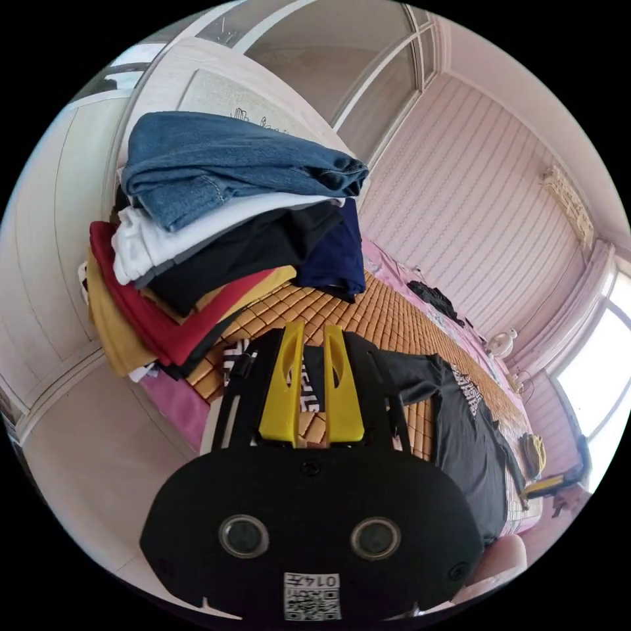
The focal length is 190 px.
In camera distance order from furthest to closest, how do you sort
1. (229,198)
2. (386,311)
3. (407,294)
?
(407,294) > (386,311) > (229,198)

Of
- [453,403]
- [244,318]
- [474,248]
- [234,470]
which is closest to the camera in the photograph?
[234,470]

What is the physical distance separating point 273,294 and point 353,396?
362 mm

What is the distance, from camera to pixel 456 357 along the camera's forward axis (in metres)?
0.71

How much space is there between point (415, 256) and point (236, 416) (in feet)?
7.07

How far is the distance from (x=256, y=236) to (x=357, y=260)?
0.41 m

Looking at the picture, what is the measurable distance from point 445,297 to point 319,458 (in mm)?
1670

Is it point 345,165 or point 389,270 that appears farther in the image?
point 389,270

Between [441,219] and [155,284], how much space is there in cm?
218.2

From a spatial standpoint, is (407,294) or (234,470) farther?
(407,294)

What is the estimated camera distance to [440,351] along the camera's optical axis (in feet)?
2.11

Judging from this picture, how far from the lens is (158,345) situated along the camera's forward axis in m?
0.14

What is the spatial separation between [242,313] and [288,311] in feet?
0.33

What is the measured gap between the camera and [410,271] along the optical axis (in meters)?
1.68

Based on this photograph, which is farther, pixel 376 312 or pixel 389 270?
pixel 389 270

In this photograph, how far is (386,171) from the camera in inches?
56.70

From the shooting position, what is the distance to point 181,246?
0.348 feet

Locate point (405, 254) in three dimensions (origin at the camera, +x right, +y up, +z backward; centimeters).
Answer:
(96.6, 73.2, -179.6)

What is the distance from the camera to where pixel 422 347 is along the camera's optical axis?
0.58 meters

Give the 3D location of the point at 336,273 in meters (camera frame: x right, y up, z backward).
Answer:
(0.051, 0.125, -0.465)

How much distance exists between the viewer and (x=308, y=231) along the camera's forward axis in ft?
0.73

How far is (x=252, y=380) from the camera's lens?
78mm

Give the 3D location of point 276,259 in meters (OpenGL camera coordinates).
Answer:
(-0.048, 0.074, -0.209)
